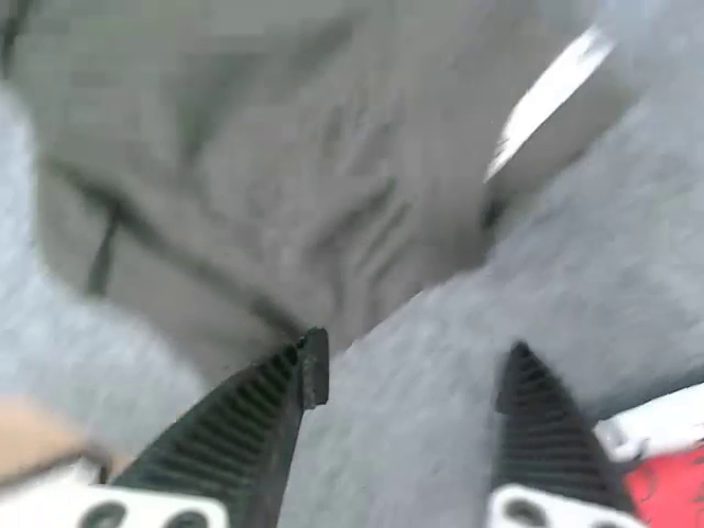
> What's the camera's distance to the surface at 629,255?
22.1 centimeters
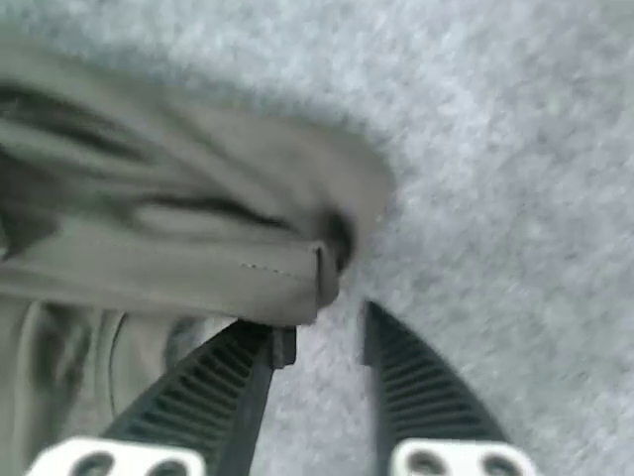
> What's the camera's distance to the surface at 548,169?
14.8 centimeters
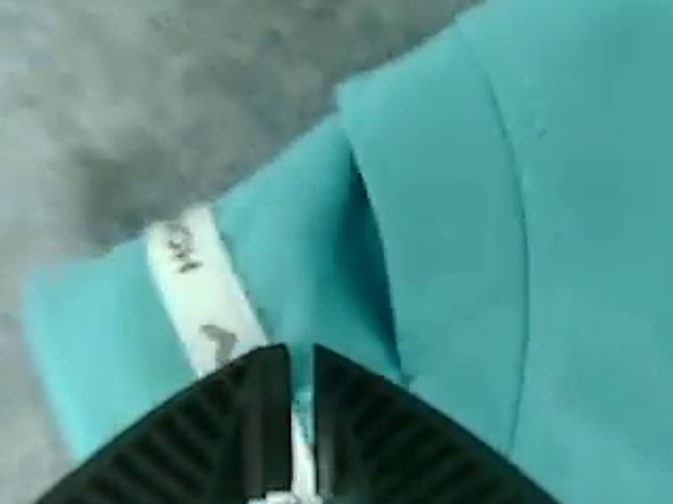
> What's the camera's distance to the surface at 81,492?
10.2 centimeters
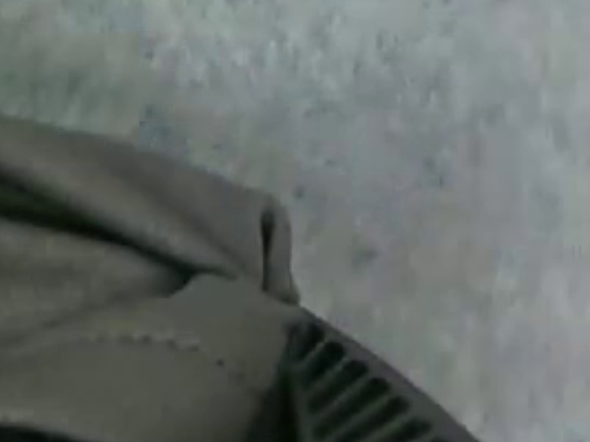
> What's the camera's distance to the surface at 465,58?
35.7 centimeters
